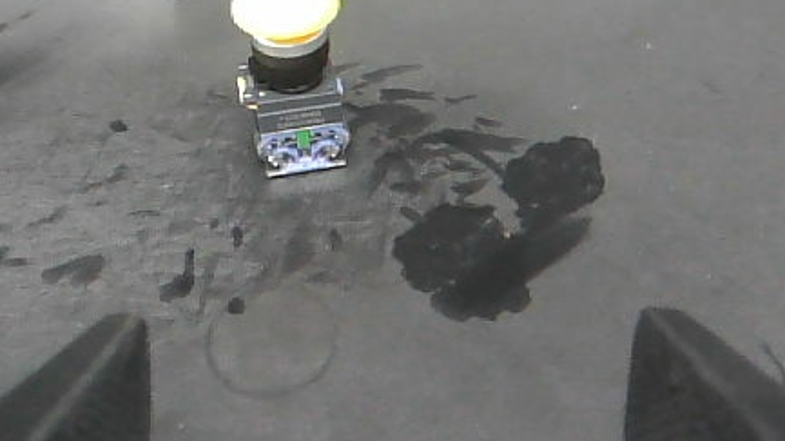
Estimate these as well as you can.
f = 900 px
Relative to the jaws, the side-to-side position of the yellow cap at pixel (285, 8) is 1.4 inches to the left.
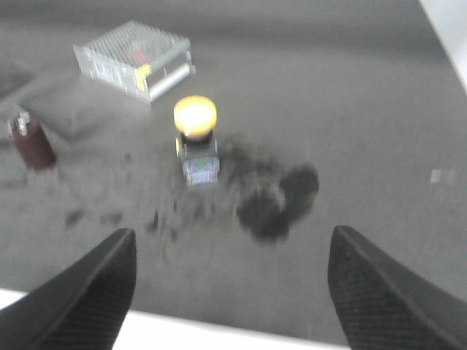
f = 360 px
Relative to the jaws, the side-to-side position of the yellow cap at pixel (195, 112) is 1.2 inches to the left.
